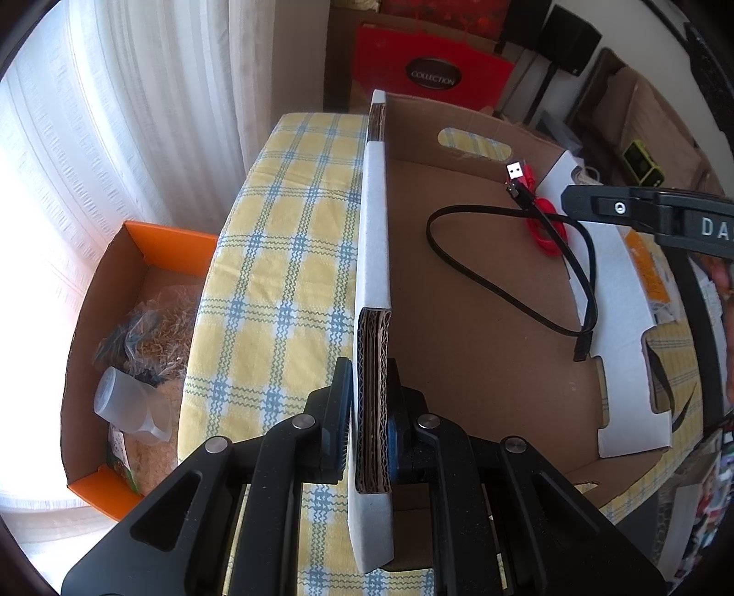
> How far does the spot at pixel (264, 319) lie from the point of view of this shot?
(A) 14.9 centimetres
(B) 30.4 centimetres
(A)
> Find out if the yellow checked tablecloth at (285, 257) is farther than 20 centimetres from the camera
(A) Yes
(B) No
(B)
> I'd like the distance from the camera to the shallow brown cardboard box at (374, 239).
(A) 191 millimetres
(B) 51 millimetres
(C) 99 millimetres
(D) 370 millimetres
(C)
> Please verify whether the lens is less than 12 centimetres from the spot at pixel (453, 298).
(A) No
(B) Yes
(A)
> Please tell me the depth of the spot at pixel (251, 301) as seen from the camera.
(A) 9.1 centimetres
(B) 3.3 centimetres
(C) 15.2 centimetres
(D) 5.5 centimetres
(C)
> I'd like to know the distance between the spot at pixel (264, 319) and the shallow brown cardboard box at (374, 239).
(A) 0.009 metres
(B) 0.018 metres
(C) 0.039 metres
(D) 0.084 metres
(D)
